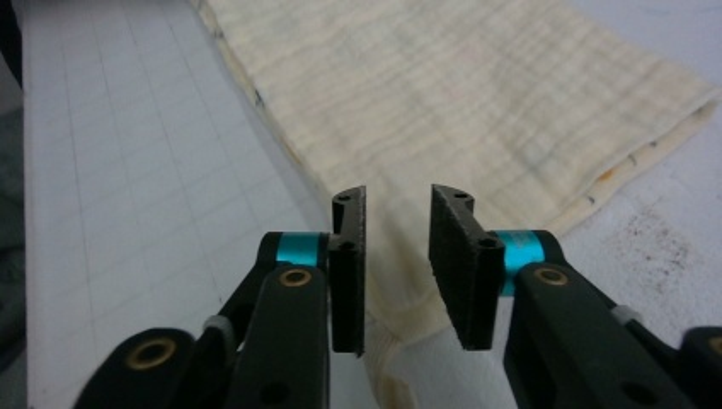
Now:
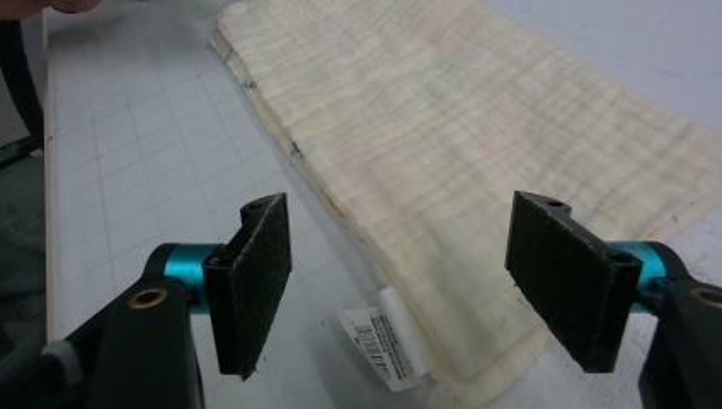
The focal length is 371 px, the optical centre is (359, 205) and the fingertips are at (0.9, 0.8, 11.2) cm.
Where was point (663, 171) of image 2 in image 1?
[624, 112]
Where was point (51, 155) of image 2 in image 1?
[27, 110]
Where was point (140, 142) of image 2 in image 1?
[111, 96]
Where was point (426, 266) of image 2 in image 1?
[374, 208]
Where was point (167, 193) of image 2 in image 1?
[136, 145]
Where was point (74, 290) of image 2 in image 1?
[46, 239]
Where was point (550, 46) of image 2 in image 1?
out of view
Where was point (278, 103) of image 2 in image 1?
[244, 51]
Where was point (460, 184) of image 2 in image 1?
[418, 129]
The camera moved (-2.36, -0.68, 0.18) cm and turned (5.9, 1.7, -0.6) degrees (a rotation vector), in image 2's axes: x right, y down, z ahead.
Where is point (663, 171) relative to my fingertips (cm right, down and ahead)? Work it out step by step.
Match in image 1: (624, 112)
Lens distortion: small
Corrected for the turn = (624, 112) rotated by (-5.9, -1.7, 0.6) degrees = (604, 156)
Disparity in x = 604 − 663 = -59 px
Pixels from centre = 604 − 359 = 245 px
Depth = (focal length × move right − pixels from centre × move ahead) / disparity = (371 × (-2.36) − 245 × 0.18) / (-59) = (-875.56 − 44.1) / (-59) = -919.66 / (-59) = 15.6 cm
Right of the camera = (x − centre x) × depth / focal length = (663 − 359) × 15.6 / 371 = 12.8 cm
Down from the camera = (y − centre y) × depth / focal length = (171 − 205) × 15.6 / 371 = -1.4 cm
From the fingertips = (right, down, depth) − fingertips = (12.8, -1.4, 15.6) − (0.9, 0.8, 11.2) = (11.9, -2.2, 4.4) cm
Would the fingertips close on that exact spot? no
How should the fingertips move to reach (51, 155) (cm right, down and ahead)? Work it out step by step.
Match in image 1: (27, 110)
Lens distortion: small
Corrected for the turn = (27, 110) rotated by (-5.9, -1.7, 0.6) degrees = (15, 144)
Disparity in x = 15 − 51 = -36 px
Pixels from centre = 15 − 359 = -344 px
Depth = (focal length × move right − pixels from centre × move ahead) / disparity = (371 × (-2.36) − (-344) × 0.18) / (-36) = (-875.56 − (-61.92)) / (-36) = -813.64 / (-36) = 22.6 cm
Right of the camera ≈ -19.0 cm
Down from the camera ≈ -3.0 cm
From the fingertips = (right, down, depth) − fingertips = (-19.0, -3.0, 22.6) − (0.9, 0.8, 11.2) = (-19.9, -3.8, 11.4) cm
Would the fingertips close on that exact spot? no
